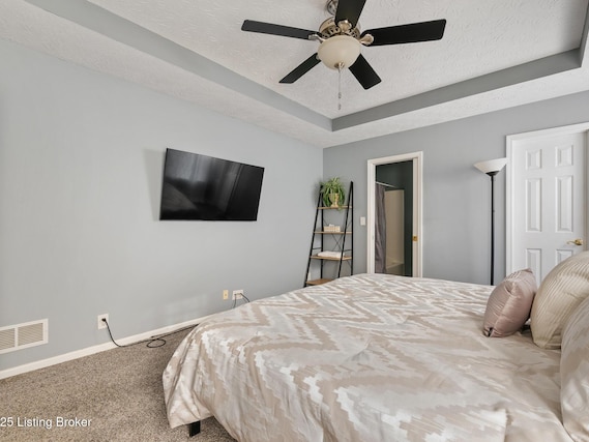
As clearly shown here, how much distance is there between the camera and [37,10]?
185cm

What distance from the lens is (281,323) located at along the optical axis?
4.75 feet

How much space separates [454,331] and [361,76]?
1878 millimetres

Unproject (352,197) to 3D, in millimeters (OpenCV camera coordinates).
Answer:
(896, -365, 4423)

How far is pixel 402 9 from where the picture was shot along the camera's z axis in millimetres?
1976

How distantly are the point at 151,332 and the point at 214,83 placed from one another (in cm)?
246

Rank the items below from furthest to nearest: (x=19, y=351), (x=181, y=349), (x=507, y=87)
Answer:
(x=507, y=87), (x=19, y=351), (x=181, y=349)

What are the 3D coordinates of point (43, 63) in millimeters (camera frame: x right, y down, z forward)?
(-1920, -1209, 2321)

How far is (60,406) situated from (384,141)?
4164 mm

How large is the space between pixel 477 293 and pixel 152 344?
2749 mm

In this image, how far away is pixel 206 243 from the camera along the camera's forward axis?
11.0 feet

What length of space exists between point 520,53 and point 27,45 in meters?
3.88

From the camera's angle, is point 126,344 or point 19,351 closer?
point 19,351

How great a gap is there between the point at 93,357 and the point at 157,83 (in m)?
2.45

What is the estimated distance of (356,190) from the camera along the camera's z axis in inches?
172

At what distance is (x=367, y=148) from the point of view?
13.9 feet

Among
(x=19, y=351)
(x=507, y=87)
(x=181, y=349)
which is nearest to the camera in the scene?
(x=181, y=349)

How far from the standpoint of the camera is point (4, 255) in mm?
2172

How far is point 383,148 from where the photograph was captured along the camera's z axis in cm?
408

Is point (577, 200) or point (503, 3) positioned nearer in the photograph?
point (503, 3)

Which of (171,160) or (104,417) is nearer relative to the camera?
(104,417)

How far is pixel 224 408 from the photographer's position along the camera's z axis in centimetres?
126

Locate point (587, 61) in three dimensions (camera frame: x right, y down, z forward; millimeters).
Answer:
(2315, -1259, 2200)
